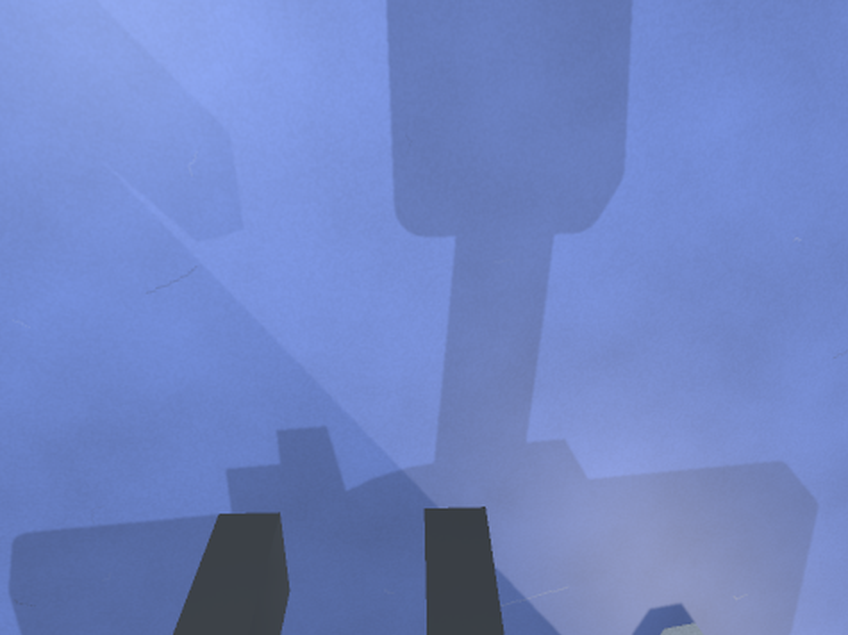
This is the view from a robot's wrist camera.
Prompt: How far is it, along the gripper's heading, from the fingertips to the surface at 650,225? Measure in centimeters. Use a full sentence.
Response: For the fingertips to be even with the surface at 650,225, the arm must advance 5.7 centimeters.

Prompt: The surface at 829,182 is to the right of the end effector, true? Reply YES or NO.
Response: YES

Prompt: For the fingertips to meet the surface at 622,24, what sideways, vertical and forward/back shift is required? Measure in centimeters. Use a full sentence.
Response: Measured from the fingertips in the gripper frame, the surface at 622,24 lies 5.0 centimeters right, 7.9 centimeters up and 5.6 centimeters forward.

Prompt: How far to the left or right of where the gripper is pointing is the surface at 650,225? Measure in centimeters. Use a full sentence.
Response: Measured left/right from the fingertips, the surface at 650,225 sits 6.1 centimeters right.

Prompt: The surface at 829,182 — depth? Measure in centimeters. Use a full sentence.
Response: Along the camera's viewing axis, the surface at 829,182 is 16.3 centimeters out.

